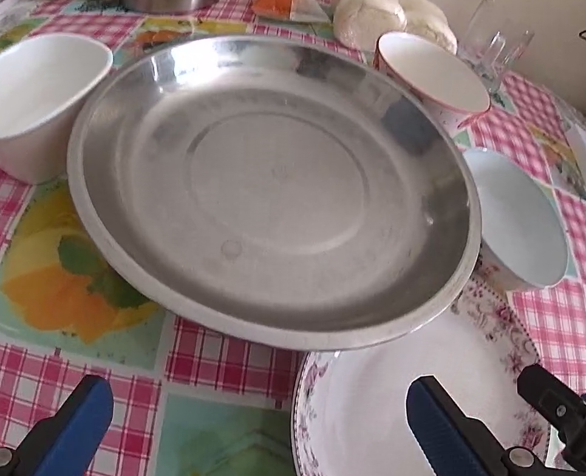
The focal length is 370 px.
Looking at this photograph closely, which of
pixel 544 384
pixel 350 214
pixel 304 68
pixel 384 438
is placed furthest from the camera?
pixel 304 68

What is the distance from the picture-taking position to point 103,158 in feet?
0.58

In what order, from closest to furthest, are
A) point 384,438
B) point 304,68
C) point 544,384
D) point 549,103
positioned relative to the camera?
point 544,384, point 384,438, point 304,68, point 549,103

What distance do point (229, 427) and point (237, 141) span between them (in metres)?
0.17

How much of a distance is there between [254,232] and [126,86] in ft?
0.40

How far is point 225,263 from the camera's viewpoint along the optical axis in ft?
0.60

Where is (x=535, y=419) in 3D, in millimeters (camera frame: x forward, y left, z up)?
(190, -168, -115)

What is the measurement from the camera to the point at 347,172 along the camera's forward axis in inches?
9.43

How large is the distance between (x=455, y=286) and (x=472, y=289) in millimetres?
66

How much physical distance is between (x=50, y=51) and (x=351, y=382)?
0.31 meters

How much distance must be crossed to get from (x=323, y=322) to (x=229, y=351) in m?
0.06

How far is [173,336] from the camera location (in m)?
0.19

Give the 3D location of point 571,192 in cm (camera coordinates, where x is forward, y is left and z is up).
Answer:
(38.0, -35.9, 6.9)

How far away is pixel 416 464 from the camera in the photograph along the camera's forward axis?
176 millimetres

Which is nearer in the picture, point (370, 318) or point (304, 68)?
point (370, 318)

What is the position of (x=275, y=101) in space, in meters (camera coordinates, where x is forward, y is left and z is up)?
(0.258, 0.011, 0.100)

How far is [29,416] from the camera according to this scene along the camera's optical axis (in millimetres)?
142

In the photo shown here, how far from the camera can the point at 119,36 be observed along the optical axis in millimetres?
317

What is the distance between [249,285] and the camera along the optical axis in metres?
0.18

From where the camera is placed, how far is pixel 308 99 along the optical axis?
266 mm

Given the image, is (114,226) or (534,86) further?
(534,86)

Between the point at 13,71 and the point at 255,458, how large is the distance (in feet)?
1.03

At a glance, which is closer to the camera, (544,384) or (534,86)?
(544,384)
